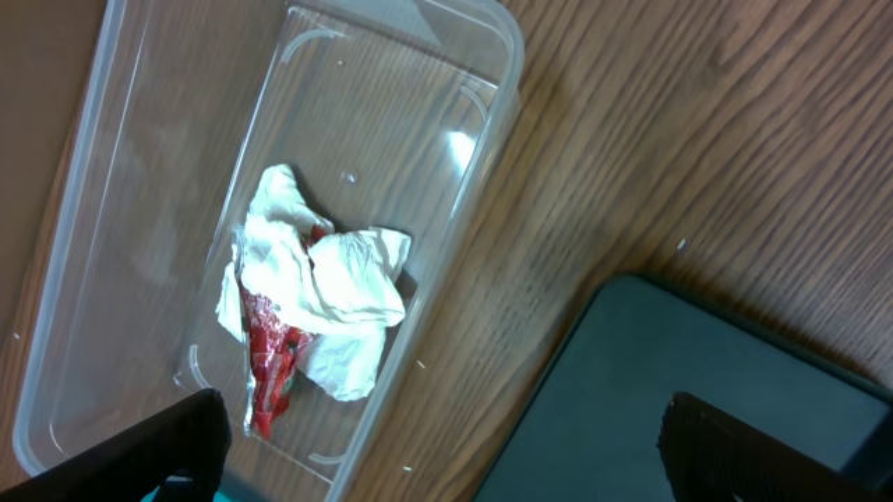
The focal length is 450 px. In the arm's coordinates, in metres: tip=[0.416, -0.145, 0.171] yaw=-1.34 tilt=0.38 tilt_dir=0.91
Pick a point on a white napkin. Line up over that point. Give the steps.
White napkin: pixel (336, 297)
Going straight down, the gripper lands at: (518, 270)
Error right in the image: about -0.100 m
Error up in the image: about -0.015 m
Image right, in the arm's axes = (cos(yaw), sin(yaw)) = (cos(-1.34), sin(-1.34)) = (0.229, -0.973)
Image up, in the arm's axes = (-sin(yaw), cos(yaw)) = (0.973, 0.229)
Move = error right * image right + error up * image up = -0.100 * (0.229, -0.973) + (-0.015) * (0.973, 0.229) = (-0.037, 0.094) m
Target = tip + move = (0.416, -0.145) + (-0.037, 0.094) = (0.379, -0.051) m
Length of the move = sqrt((-0.037)^2 + 0.094^2) = 0.101 m
Lined up to begin with (within 0.02 m)? 0.101 >= 0.02, so no
